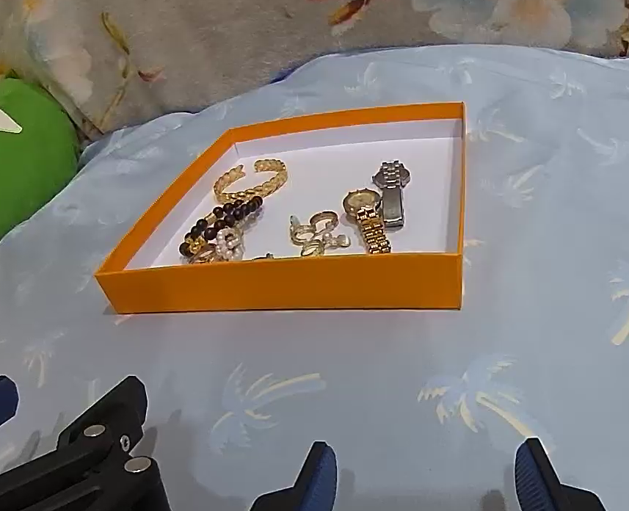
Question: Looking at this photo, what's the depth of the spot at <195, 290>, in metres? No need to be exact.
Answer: 0.23 m.

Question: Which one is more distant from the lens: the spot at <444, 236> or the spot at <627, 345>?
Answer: The spot at <444, 236>.

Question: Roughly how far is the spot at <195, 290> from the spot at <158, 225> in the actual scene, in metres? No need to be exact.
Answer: 0.10 m.

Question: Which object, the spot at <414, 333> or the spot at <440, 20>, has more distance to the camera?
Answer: The spot at <440, 20>.

